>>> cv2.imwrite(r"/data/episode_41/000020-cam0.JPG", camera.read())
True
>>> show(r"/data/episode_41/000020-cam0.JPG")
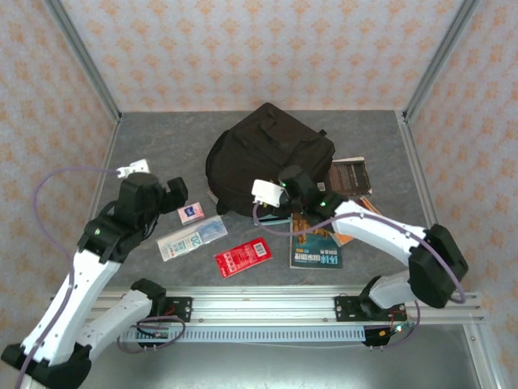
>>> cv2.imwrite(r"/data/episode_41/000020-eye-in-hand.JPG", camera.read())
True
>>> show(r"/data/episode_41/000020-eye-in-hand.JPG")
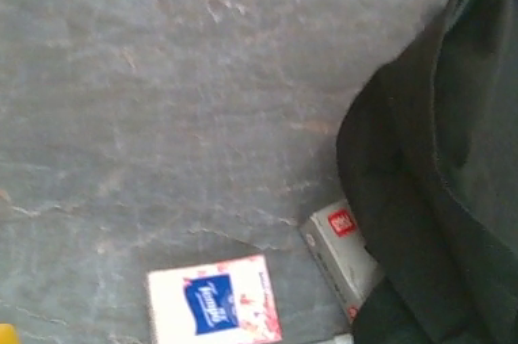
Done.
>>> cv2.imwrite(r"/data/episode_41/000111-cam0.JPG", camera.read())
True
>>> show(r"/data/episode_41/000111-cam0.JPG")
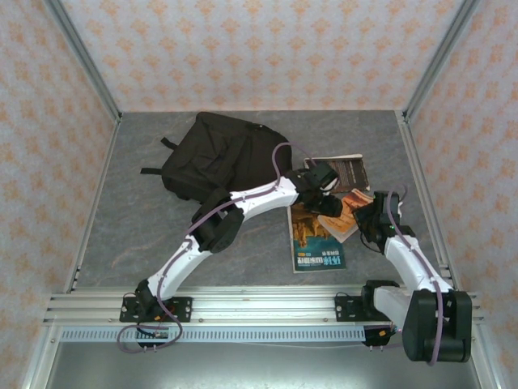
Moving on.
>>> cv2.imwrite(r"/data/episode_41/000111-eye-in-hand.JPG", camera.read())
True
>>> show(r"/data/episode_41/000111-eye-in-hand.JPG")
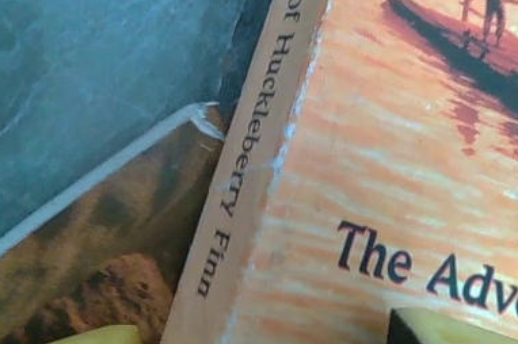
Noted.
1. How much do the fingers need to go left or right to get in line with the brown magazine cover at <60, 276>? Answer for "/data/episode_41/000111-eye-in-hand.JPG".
3.3 cm left
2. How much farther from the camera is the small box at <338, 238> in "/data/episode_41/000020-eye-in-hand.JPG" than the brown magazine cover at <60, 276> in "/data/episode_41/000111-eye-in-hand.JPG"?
26.1 cm
